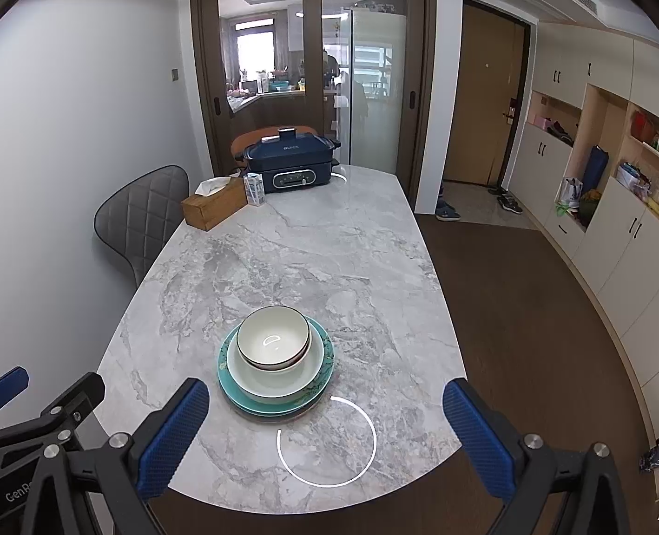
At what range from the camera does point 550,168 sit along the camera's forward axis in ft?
7.717

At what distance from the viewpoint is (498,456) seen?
2.53 inches

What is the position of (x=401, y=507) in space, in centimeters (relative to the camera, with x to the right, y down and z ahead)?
(31.1, 98.8, 84.4)

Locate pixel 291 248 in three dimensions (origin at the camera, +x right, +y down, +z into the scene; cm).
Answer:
(-10.3, -5.3, 77.6)

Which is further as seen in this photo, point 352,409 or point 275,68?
point 275,68

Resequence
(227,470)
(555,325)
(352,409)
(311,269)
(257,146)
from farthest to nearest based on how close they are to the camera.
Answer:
(555,325), (257,146), (311,269), (352,409), (227,470)

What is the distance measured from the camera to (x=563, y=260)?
2199 mm

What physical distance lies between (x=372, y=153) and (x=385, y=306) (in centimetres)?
217.4

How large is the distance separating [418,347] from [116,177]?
4.588ft

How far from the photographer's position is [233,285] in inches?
26.40

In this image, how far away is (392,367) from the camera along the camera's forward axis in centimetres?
50.1

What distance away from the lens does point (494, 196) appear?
3081 millimetres

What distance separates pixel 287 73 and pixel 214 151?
855 millimetres

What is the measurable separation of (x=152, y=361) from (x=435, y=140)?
252.3 centimetres

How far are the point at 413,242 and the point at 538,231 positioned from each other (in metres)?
2.775

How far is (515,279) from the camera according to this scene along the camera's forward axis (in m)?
1.902

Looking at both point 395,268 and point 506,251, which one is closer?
point 395,268

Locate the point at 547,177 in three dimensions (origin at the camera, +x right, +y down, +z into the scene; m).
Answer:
(2.466, -1.107, 2.418)

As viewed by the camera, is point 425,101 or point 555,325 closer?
point 555,325

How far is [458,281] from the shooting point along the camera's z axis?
72.92 inches

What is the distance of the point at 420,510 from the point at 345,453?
3.007 ft

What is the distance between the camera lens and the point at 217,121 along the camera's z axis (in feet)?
5.982

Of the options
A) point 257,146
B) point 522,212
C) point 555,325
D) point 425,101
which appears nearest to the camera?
point 257,146
